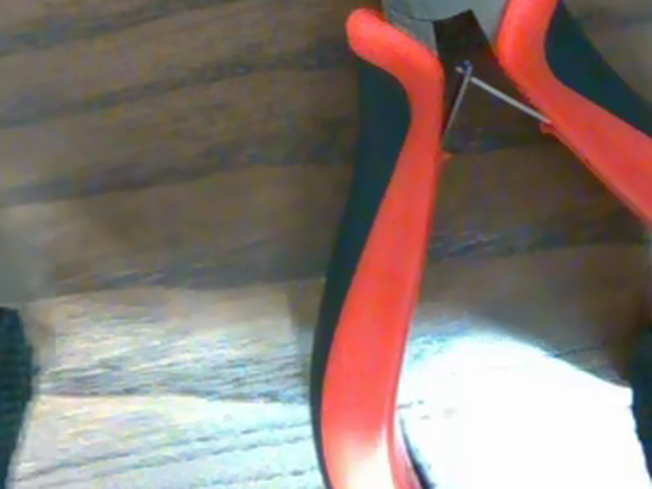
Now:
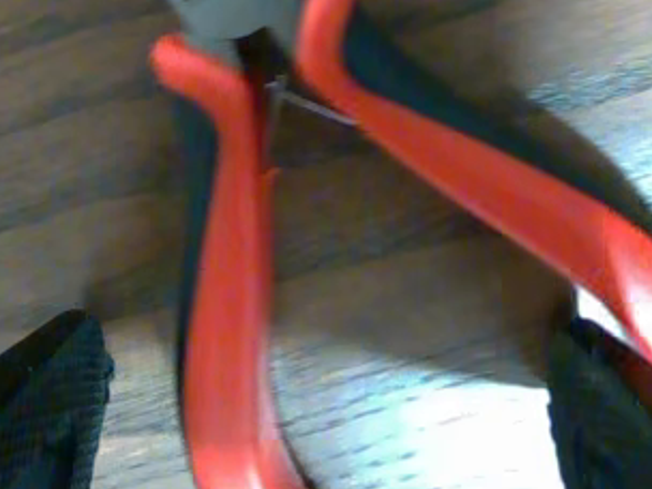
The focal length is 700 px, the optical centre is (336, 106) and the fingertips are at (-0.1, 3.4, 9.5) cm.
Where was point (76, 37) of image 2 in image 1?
[255, 1]
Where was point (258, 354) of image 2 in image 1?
[407, 334]
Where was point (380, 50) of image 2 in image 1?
[575, 45]
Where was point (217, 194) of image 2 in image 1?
[399, 168]
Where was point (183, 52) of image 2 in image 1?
[382, 27]
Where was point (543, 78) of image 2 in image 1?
out of view
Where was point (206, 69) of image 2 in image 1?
[406, 46]
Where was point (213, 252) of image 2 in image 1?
[384, 224]
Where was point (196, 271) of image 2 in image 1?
[363, 241]
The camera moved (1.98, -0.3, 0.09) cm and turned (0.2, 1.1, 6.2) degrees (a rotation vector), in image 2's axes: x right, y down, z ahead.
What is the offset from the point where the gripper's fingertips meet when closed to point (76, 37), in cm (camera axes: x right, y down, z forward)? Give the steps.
Same point in image 1: (255, 1)
Lens distortion: small
Without the rotation = (255, 1) rotated by (-0.2, -1.1, -6.2) degrees = (231, 13)
Parallax in x = 231 - 76 = 155 px
Pixels from centre = 231 - 336 = -105 px
Depth = (focal length · move right - pixels from centre · move ahead) / parallax = (700 · 1.98 - (-105) · 0.09) / 155 = (1386 - (-9.45)) / 155 = 1395.45 / 155 = 9.0 cm
Right of the camera = (x - centre x) · depth / focal length = (76 - 336) · 9.0 / 700 = -3.3 cm
Down from the camera = (y - centre y) · depth / focal length = (37 - 106) · 9.0 / 700 = -0.9 cm
From the fingertips = (right, down, depth) - fingertips = (-3.3, -0.9, 9.0) - (-0.1, 3.4, 9.5) = (-3.2, -4.3, -0.5) cm
Between the fingers? no
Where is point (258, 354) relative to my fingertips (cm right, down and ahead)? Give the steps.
Same point in image 1: (407, 334)
Lens distortion: small
Without the rotation = (407, 334) rotated by (-0.2, -1.1, -6.2) degrees = (418, 328)
Parallax in x = 418 - 258 = 160 px
Pixels from centre = 418 - 336 = 82 px
Depth = (focal length · move right - pixels from centre · move ahead) / parallax = (700 · 1.98 - 82 · 0.09) / 160 = (1386 - 7.38) / 160 = 1378.62 / 160 = 8.6 cm
Right of the camera = (x - centre x) · depth / focal length = (258 - 336) · 8.6 / 700 = -1.0 cm
Down from the camera = (y - centre y) · depth / focal length = (354 - 106) · 8.6 / 700 = 3.0 cm
From the fingertips = (right, down, depth) - fingertips = (-1.0, 3.0, 8.6) - (-0.1, 3.4, 9.5) = (-0.9, -0.4, -0.9) cm
Between the fingers? yes
